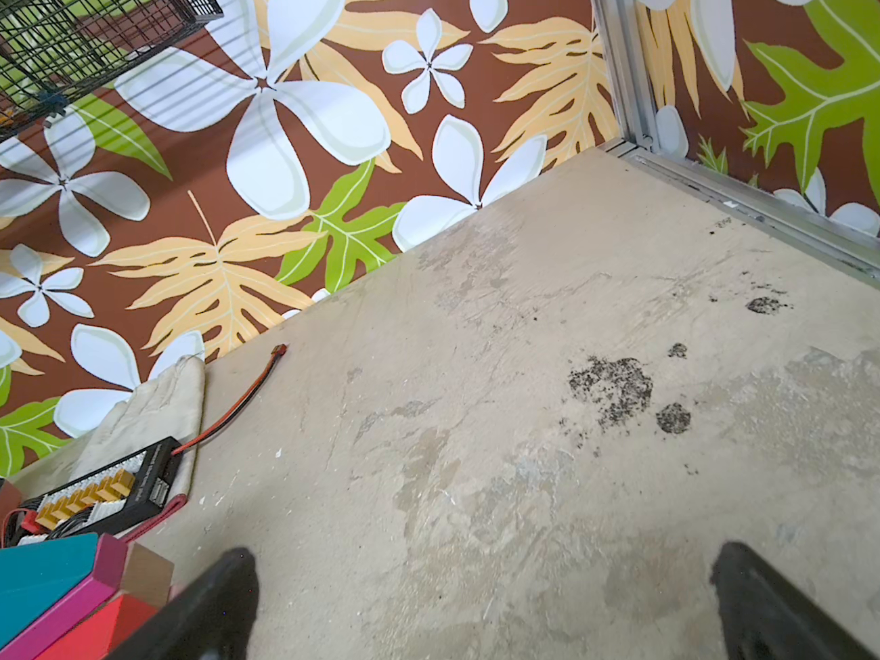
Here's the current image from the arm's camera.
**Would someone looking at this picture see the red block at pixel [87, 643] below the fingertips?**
yes

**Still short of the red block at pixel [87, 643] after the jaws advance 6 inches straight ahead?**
no

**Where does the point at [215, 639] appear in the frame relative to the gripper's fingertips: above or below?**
below

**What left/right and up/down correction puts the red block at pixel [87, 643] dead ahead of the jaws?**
left: 7.2 inches, down: 5.4 inches

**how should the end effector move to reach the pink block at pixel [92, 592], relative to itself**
left: 7.4 inches, down: 5.0 inches, forward: 3.2 inches

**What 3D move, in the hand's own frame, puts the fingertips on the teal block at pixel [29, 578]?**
left: 8.3 inches, down: 4.5 inches, forward: 3.1 inches

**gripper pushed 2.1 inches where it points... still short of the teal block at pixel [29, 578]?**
yes

